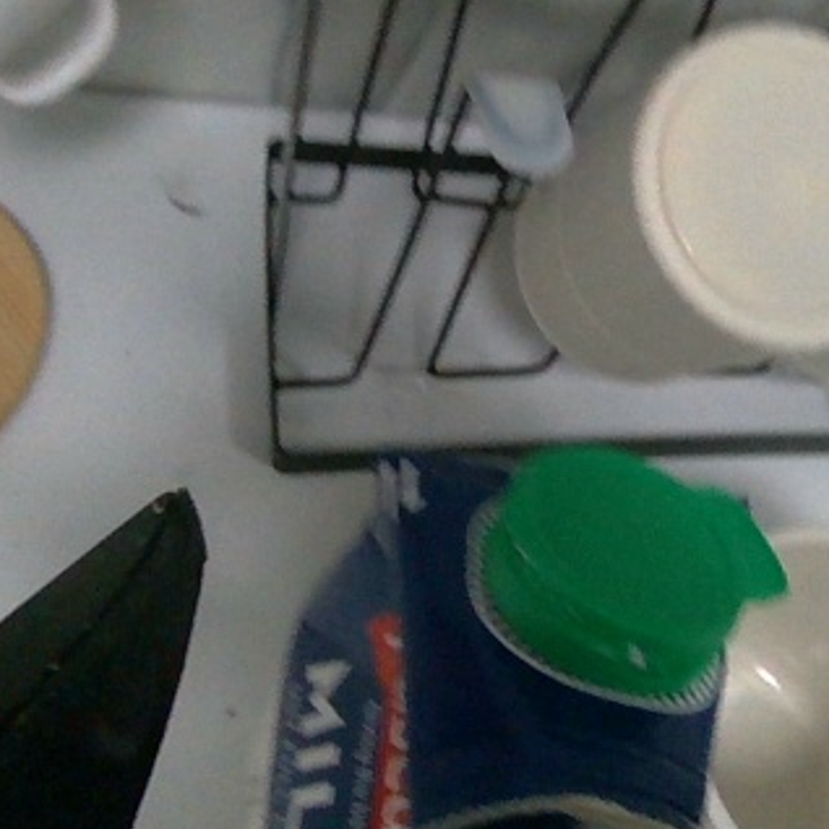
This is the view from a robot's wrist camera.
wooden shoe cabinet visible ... No
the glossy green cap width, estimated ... 3.0 centimetres
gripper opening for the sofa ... Not in view
